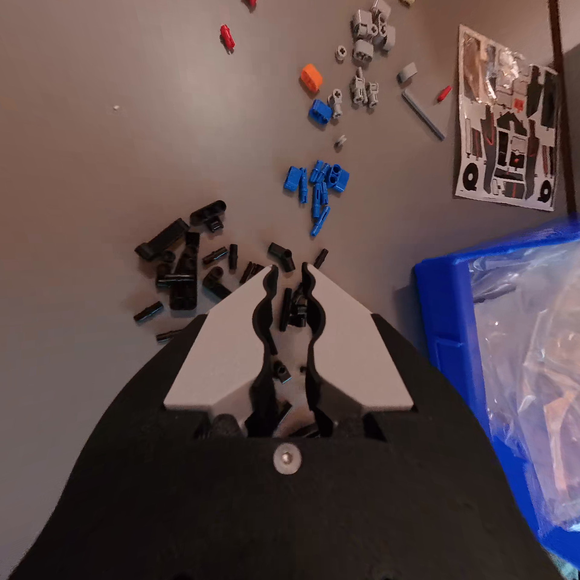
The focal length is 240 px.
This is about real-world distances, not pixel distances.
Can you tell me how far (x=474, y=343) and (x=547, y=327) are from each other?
0.160ft

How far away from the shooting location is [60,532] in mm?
43

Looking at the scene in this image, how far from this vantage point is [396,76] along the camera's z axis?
0.199 metres

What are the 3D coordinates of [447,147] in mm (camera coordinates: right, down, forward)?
(145, -131, 224)

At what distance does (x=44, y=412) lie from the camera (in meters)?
0.132

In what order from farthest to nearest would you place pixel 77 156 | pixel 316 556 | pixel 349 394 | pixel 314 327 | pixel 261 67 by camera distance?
pixel 261 67 > pixel 77 156 > pixel 314 327 > pixel 349 394 > pixel 316 556

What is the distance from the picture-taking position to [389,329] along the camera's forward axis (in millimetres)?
87

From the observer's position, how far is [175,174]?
0.148 meters

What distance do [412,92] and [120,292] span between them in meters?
0.270

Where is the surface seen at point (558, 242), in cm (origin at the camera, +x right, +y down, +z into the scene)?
(13.7, -2.4, 12.4)

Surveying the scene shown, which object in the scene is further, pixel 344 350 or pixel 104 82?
pixel 104 82

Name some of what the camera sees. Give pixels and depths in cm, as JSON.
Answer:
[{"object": "sticker sheet", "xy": [505, 126], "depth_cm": 24.6}, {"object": "black pin", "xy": [285, 309], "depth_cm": 17.4}, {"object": "black angled connector", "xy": [280, 256], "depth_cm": 16.9}, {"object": "blue bin", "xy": [448, 313], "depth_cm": 18.0}]

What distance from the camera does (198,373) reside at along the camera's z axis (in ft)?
0.233

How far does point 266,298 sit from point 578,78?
0.470 meters

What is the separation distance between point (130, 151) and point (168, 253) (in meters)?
0.061

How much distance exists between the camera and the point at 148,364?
0.074m

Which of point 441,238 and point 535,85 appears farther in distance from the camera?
point 535,85

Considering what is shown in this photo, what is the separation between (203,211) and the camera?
0.149 metres
